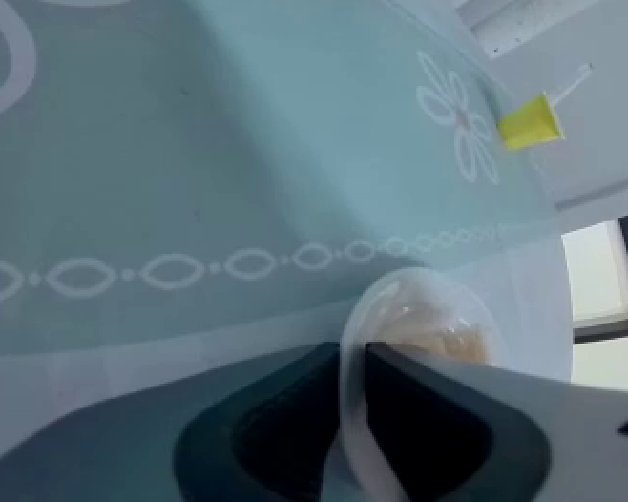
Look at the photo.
**Using depth, how far is the surface at column 138, row 63 from the surface at column 403, row 90?**
0.181 meters

**Using depth, how far is the surface at column 256, row 84 from the surface at column 525, row 258?**
0.317 meters

**Using depth, how far is the surface at column 315, row 170 from the surface at column 581, row 241?**
1.455 meters

**Estimate depth: the surface at column 147, row 54.**
0.091 meters

**the depth at the surface at column 138, row 63?**
0.089 meters

**From the camera, how far is the surface at column 256, row 84?**
0.119 meters

**i need the depth for the surface at column 581, row 241**
0.981 meters

**So how far away from us is the surface at column 525, row 258 in this picture?**
0.273 meters

